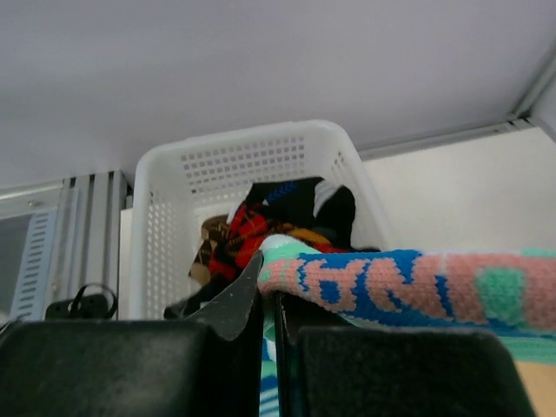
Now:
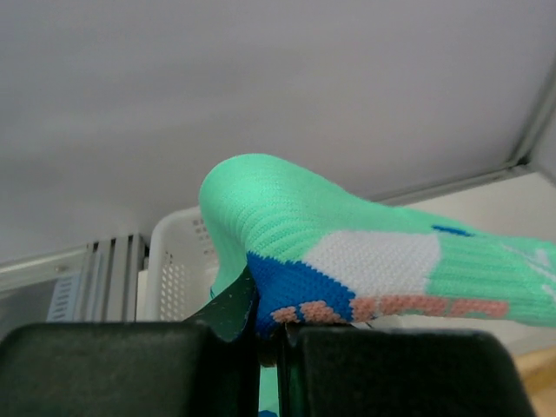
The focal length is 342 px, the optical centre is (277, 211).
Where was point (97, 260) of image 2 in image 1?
[75, 196]
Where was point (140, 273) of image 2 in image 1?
[122, 211]
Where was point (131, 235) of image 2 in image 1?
[112, 172]
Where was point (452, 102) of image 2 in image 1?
[464, 44]
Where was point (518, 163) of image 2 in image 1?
[519, 117]
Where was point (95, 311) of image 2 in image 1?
[76, 249]
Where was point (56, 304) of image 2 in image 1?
[31, 241]
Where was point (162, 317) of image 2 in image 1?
[149, 255]
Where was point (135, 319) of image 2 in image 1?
[119, 259]
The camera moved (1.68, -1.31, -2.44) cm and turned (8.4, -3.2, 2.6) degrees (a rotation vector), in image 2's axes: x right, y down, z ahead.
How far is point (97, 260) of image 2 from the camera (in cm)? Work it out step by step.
Match in image 1: (75, 196)
Lens distortion: small
With the camera's turn undone = (75, 196) rotated by (-8.4, 3.2, -2.6) degrees = (100, 255)
Parallax in y = 255 - 260 = -5 px, too small to triangulate
Depth by eye: about 55.7 cm
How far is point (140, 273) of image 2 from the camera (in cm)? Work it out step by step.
Match in image 1: (122, 211)
Lens distortion: small
With the camera's turn undone = (122, 211) rotated by (-8.4, 3.2, -2.6) degrees = (144, 267)
Parallax in y = 267 - 273 = -6 px, too small to triangulate
Depth by eye: about 53.5 cm
